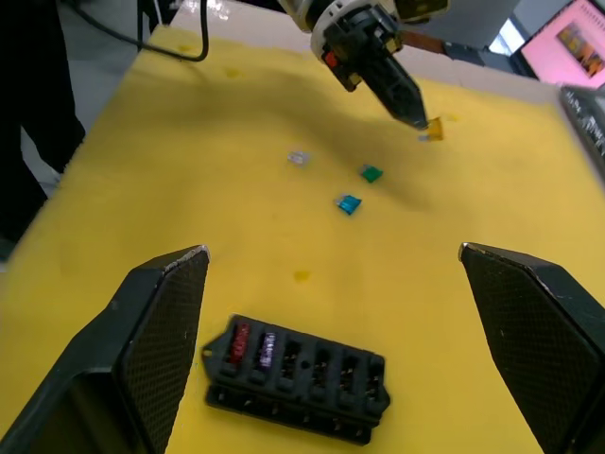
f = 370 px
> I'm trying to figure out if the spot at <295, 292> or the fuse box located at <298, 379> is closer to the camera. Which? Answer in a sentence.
Measured from the camera, the closer of the spot at <295, 292> and the fuse box located at <298, 379> is the fuse box located at <298, 379>.
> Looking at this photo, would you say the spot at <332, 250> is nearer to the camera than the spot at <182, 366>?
No.
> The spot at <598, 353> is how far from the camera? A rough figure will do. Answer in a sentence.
By my estimate, the spot at <598, 353> is 6cm from the camera.
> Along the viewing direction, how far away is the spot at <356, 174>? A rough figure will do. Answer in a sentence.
In this image, the depth of the spot at <356, 174> is roughly 32cm.
